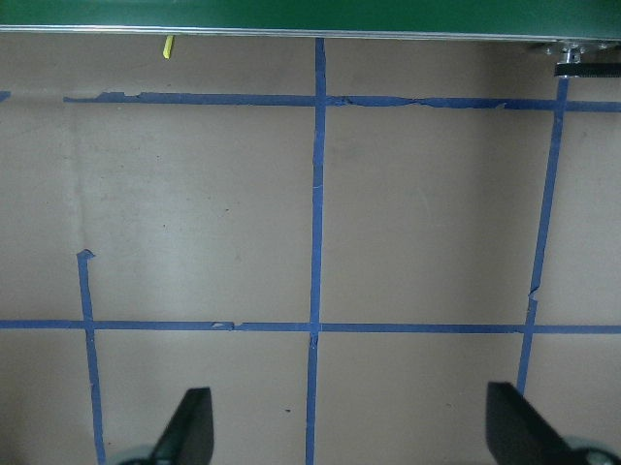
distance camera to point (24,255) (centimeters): 47.3
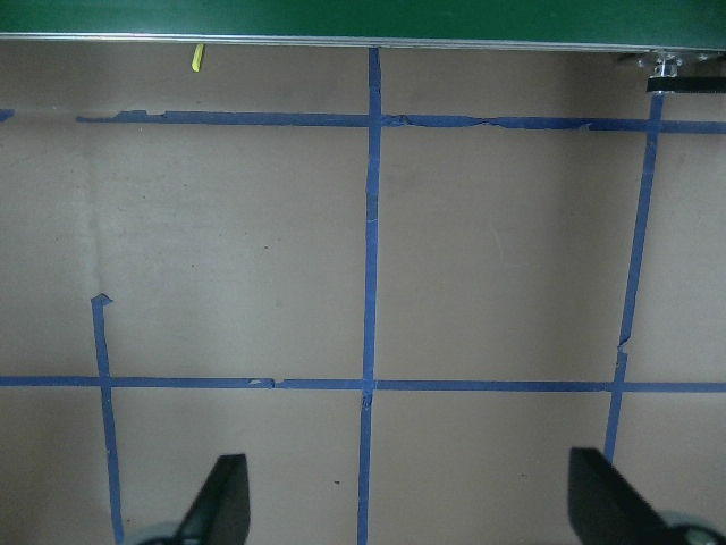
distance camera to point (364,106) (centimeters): 44.2
